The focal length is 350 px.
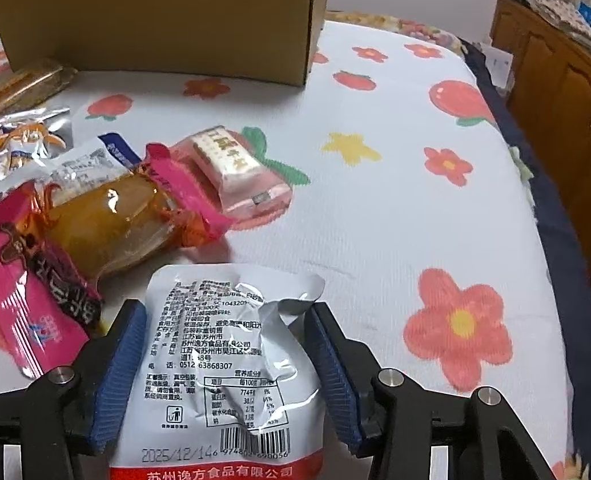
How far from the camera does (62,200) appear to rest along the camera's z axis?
11.7 cm

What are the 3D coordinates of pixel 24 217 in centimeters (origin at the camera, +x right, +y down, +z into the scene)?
(-11.0, -0.8, 11.3)

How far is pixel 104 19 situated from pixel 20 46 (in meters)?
0.114

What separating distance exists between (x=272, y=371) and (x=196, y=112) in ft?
0.565

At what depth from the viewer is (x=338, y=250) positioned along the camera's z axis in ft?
0.498

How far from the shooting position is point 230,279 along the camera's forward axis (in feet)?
0.375

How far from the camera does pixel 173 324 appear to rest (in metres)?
0.101

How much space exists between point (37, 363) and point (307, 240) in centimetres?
12.3

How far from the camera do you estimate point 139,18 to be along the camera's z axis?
200mm

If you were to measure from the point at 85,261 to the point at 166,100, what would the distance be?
0.152 meters

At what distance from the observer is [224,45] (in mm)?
217

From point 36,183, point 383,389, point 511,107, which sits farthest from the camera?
point 511,107

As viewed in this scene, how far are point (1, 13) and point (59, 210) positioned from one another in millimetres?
279

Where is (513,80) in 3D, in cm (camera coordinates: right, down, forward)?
(122.5, -80.0, 148.6)

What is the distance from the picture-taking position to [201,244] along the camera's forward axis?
138 mm

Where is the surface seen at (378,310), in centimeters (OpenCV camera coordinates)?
(3.4, 2.8, 13.6)

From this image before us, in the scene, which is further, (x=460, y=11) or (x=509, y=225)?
(x=460, y=11)

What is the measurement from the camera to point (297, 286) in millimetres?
119

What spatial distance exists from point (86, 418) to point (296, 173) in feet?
0.485

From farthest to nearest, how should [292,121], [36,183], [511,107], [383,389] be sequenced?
[511,107] → [292,121] → [36,183] → [383,389]

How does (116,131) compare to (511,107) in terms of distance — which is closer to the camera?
(116,131)

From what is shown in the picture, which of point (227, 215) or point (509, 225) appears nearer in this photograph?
point (227, 215)

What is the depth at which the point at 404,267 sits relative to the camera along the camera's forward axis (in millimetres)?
150
